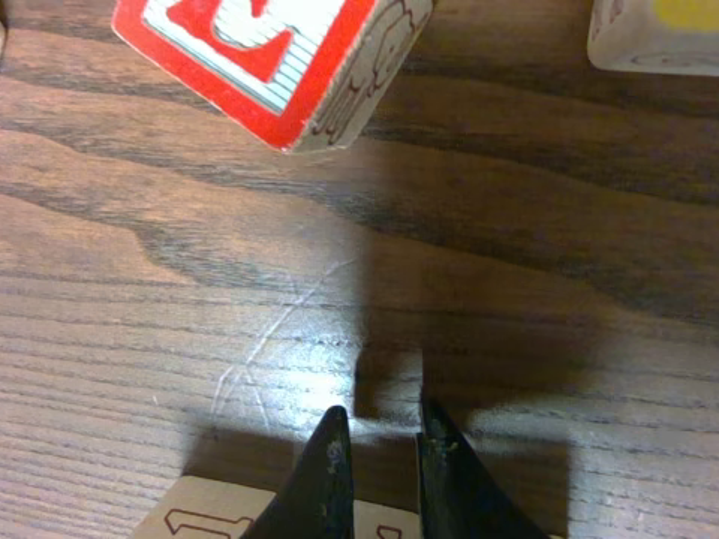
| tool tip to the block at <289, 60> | 0.071 metres. |
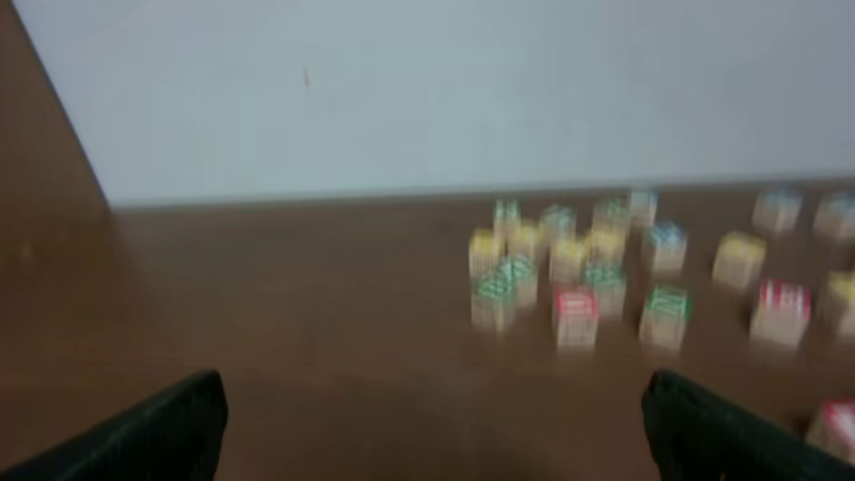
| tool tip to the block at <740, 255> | 0.402 metres. |
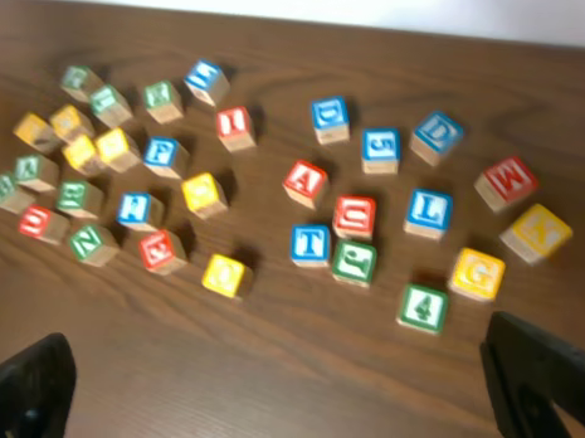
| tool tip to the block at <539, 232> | 0.295 metres. |
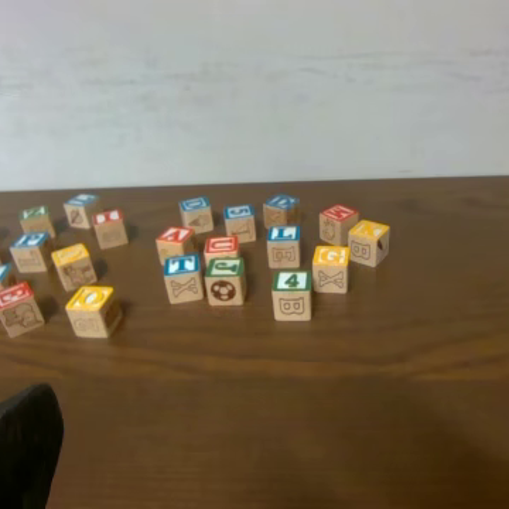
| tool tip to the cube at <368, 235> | 0.345 metres. |
